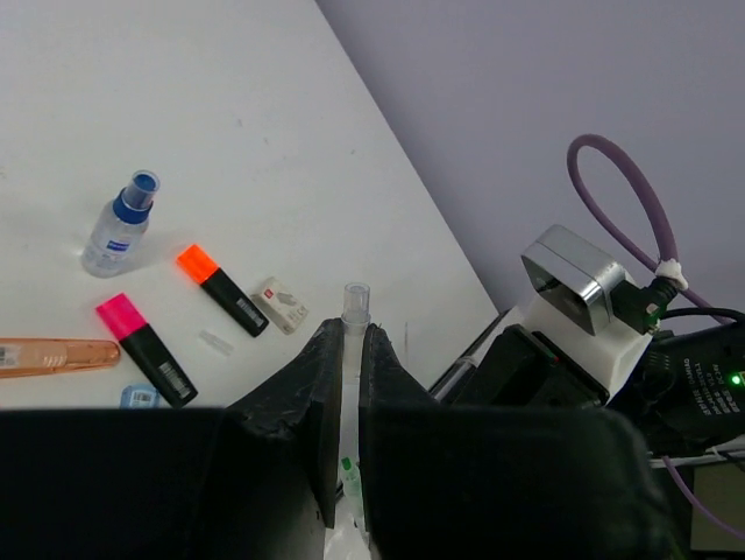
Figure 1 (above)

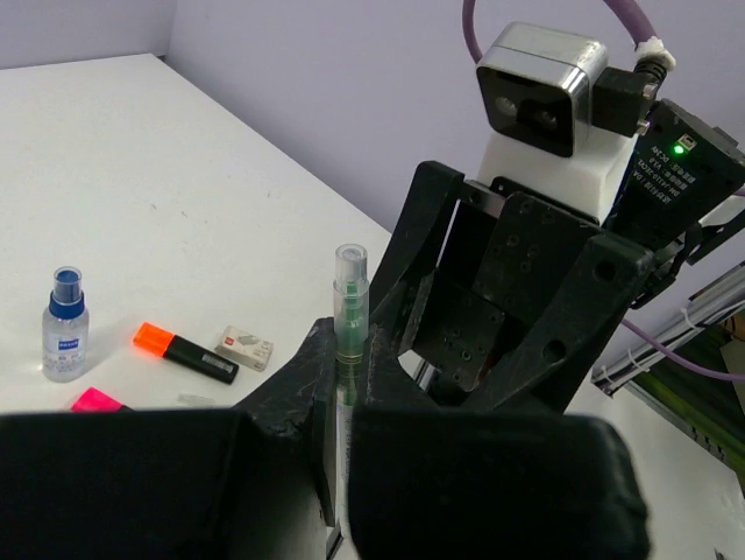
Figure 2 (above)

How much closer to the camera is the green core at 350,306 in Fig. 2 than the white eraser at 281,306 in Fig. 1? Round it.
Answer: 34 cm.
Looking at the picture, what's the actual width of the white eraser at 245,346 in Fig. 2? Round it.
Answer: Roughly 3 cm.
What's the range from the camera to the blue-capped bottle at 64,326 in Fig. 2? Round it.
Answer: Roughly 35 cm.
